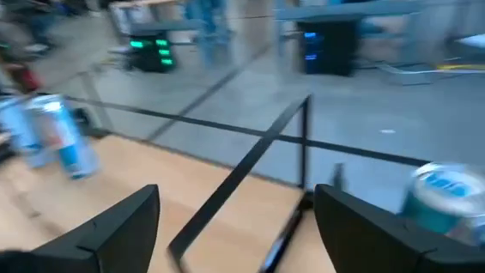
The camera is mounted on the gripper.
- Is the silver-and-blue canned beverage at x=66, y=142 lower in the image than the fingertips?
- no
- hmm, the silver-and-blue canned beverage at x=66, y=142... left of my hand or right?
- left
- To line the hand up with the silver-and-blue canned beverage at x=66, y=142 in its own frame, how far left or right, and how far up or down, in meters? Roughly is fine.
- 0.23 m to the left, 0.08 m down
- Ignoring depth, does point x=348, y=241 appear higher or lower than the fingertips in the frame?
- lower
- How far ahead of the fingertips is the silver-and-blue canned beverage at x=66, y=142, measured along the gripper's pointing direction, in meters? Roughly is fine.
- 0.30 m
